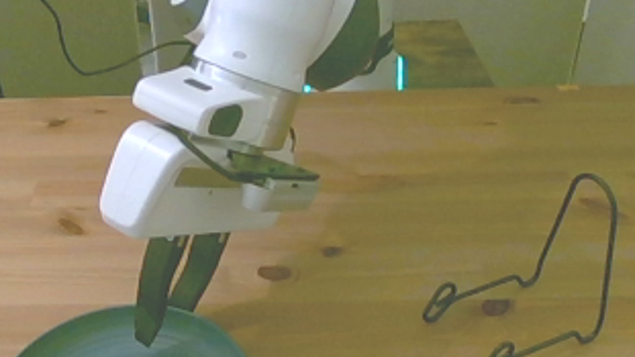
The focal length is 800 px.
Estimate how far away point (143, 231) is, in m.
0.537
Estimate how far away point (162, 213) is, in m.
0.546
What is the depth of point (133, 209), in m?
0.526
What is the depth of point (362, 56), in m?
0.667
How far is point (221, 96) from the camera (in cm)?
55.1
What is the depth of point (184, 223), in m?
0.573
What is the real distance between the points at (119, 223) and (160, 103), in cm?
8.5
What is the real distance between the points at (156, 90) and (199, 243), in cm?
15.4
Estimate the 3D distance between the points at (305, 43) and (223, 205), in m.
0.137
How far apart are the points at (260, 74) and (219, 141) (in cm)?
5.6
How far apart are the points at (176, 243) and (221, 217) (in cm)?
4.4
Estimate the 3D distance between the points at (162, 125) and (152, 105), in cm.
1.6
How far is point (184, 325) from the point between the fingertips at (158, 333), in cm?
2.3
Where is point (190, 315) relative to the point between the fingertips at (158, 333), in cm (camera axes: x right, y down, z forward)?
2.5, -1.2, 1.1
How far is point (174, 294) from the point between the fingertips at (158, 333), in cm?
3.4
